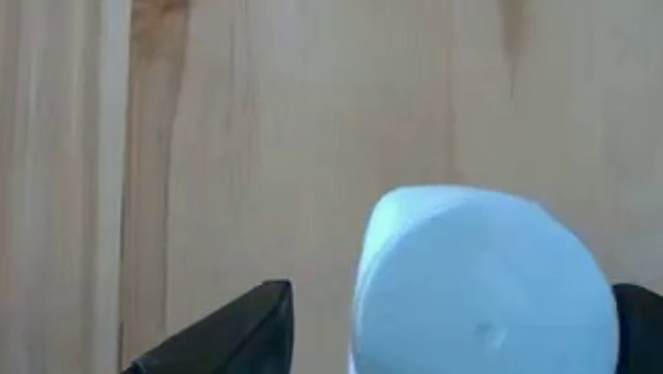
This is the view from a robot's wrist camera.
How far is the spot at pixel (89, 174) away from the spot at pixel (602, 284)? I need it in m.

About 0.146 metres

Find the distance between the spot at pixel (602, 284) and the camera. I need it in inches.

About 3.6 inches

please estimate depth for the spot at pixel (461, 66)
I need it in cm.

About 19.6 centimetres

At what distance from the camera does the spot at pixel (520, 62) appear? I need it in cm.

About 19.5 centimetres

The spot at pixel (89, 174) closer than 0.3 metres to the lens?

Yep

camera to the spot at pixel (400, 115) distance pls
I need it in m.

About 0.194 metres

